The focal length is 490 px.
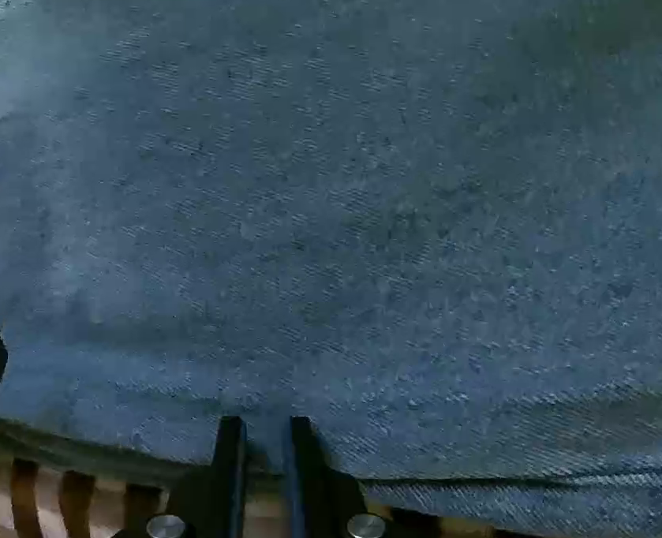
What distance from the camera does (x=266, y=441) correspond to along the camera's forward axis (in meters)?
0.115

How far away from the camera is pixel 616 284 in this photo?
102mm

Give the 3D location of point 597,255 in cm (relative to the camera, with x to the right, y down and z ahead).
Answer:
(6.4, -0.4, 10.3)

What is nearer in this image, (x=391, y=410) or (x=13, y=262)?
(x=391, y=410)

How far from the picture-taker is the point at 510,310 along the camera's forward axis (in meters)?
0.107

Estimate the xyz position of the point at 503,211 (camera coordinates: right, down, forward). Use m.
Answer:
(0.039, -0.013, 0.104)

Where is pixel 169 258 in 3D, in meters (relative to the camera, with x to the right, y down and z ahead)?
(-0.043, -0.003, 0.124)

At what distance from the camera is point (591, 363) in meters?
0.102

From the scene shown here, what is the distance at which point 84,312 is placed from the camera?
13.2 cm

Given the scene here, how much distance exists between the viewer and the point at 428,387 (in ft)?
0.363

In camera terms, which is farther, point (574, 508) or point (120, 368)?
point (120, 368)

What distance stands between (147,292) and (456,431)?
0.289 ft

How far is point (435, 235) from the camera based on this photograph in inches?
4.22

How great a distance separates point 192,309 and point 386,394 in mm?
54

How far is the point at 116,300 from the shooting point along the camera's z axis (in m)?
0.129

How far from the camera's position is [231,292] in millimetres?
120

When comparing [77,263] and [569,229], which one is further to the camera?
[77,263]

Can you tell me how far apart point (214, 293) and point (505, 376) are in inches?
2.94

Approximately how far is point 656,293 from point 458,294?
0.168ft

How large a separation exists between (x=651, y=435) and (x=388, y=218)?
0.085 m

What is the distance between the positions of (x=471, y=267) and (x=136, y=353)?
0.300 ft
